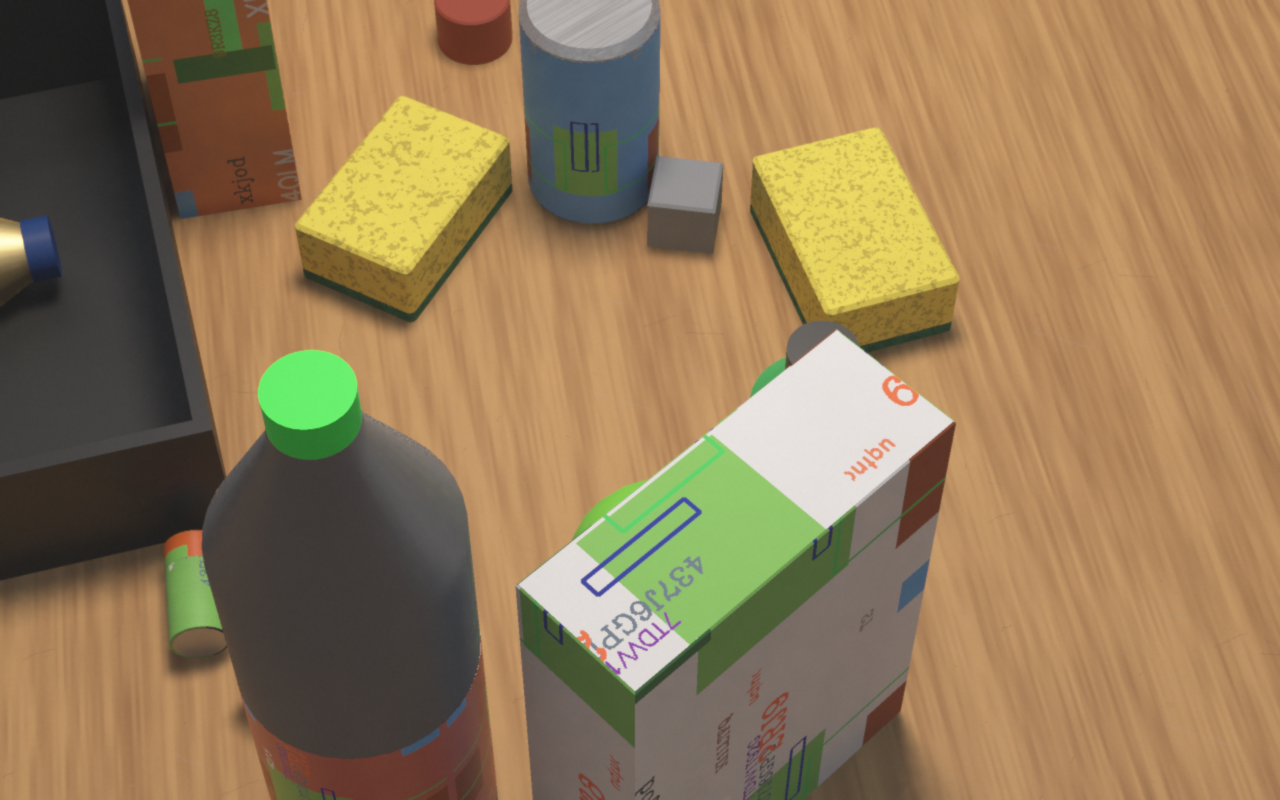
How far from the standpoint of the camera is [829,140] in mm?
1124

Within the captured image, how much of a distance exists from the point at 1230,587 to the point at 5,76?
0.659m

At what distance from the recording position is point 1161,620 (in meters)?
1.009

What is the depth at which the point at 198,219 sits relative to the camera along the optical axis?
3.758ft

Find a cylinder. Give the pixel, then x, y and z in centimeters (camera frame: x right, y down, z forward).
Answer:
(473,29), at (-8.6, -19.2, 118.7)

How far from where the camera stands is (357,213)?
109.6 cm

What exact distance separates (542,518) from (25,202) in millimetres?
323

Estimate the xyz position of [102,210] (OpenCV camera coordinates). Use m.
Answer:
(-0.268, -0.095, 1.145)

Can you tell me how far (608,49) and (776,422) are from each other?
29.7cm

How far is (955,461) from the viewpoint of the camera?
105.9 centimetres

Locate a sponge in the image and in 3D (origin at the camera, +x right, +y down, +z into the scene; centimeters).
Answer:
[405,208], at (-11.2, -9.2, 109.8)

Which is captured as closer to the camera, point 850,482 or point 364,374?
point 850,482

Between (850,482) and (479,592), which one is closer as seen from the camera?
(850,482)

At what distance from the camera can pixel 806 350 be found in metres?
0.937

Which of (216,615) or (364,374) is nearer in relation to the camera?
(216,615)

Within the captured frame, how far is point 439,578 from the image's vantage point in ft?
2.439

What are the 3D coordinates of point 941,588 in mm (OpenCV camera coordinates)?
(134, 84, 1018)

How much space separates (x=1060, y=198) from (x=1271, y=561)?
22.7cm

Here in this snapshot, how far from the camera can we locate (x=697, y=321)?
1108 mm
